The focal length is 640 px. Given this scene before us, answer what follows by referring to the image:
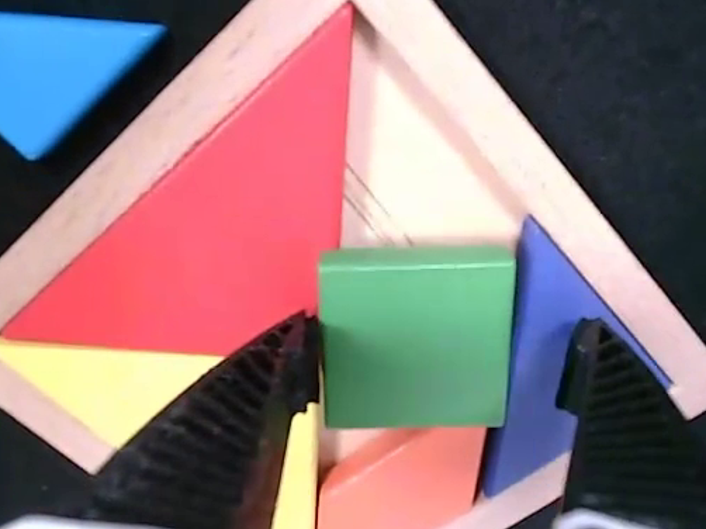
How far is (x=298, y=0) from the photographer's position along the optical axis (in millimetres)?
108

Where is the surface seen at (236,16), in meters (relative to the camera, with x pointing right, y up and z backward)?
(-0.021, 0.044, -0.114)

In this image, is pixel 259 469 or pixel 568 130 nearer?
pixel 259 469

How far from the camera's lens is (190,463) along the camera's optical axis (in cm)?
9.1

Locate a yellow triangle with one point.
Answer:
(108, 386)

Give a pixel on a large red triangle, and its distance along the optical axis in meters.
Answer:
(213, 208), 0.123 meters

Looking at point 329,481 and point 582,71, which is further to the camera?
point 329,481

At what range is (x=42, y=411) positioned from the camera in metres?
0.145

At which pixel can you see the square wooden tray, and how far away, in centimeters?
(404,9), 10.9 centimeters

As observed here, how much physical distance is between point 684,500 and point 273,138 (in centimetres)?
8.6

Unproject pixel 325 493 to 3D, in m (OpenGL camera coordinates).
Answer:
(-0.006, -0.054, -0.152)

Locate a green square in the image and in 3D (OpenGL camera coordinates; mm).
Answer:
(415, 334), at (12, -14, -125)

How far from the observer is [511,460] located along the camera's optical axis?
0.145 meters

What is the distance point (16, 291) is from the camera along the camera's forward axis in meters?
0.131

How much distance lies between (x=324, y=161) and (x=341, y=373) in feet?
0.140

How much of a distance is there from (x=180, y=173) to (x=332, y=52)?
0.036 m

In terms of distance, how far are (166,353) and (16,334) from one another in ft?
0.102

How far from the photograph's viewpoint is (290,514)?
0.500 feet

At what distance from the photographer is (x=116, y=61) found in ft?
0.368

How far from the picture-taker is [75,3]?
11.4cm

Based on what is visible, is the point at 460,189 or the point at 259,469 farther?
the point at 460,189
